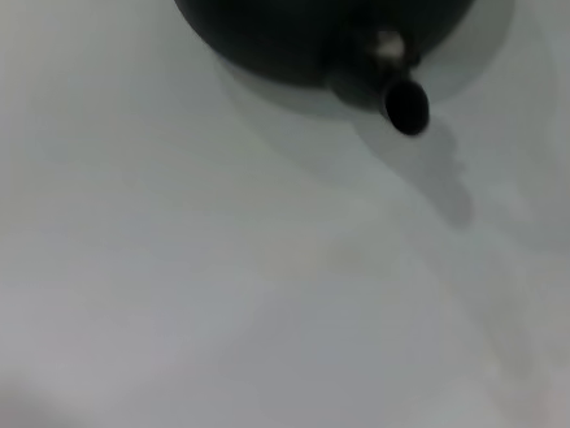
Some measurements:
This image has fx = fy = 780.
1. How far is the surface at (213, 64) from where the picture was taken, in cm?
35.1 cm
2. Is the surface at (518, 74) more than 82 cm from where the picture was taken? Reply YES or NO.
NO
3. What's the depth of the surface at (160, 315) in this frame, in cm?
31.2 cm
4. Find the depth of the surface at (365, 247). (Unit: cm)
32.2 cm
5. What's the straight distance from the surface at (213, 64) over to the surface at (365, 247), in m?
0.108 m
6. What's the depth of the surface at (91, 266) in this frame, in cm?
31.9 cm
